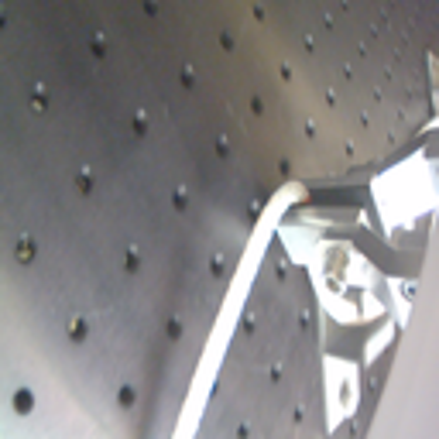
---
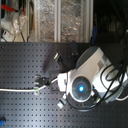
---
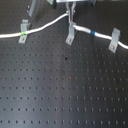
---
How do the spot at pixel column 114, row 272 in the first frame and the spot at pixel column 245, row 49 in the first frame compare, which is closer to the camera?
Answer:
spot at pixel column 114, row 272 in the first frame
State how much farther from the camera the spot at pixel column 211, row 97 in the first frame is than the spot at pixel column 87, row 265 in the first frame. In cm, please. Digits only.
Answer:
3.0
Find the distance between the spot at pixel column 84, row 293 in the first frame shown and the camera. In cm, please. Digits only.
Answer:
10.7
